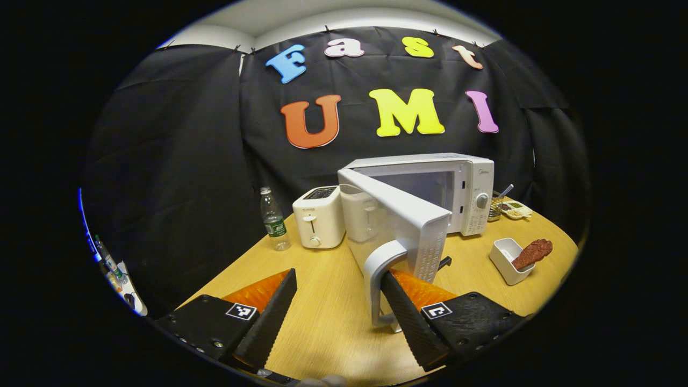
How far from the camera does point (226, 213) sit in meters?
0.690

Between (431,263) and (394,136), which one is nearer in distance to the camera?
(431,263)

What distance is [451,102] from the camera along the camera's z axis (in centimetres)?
62.4

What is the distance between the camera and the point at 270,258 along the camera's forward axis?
443 millimetres

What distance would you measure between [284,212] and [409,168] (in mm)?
692

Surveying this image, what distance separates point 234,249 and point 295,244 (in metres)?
0.475

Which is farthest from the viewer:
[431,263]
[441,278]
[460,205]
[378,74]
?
[378,74]

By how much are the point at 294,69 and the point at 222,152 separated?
635 millimetres

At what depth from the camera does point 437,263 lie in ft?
0.400

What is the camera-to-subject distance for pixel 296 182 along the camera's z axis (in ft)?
2.629

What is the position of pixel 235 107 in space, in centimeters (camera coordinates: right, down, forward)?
(-55.0, -51.6, 64.6)

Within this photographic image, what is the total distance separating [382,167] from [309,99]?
24.63 inches

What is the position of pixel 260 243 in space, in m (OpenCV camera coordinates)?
(-0.284, 0.188, 0.530)

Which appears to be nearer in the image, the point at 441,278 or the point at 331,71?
the point at 441,278

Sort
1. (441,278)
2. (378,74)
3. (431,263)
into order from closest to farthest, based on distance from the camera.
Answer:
1. (431,263)
2. (441,278)
3. (378,74)

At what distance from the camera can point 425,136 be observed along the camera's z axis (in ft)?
2.306

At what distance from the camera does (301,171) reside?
0.790 metres

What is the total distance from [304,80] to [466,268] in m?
1.072

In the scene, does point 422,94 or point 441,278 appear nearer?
point 441,278

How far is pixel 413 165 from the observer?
370mm

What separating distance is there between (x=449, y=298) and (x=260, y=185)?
909 millimetres

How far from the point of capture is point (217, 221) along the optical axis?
656 mm

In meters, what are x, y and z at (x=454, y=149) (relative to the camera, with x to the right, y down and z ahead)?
(0.549, -0.261, 0.685)
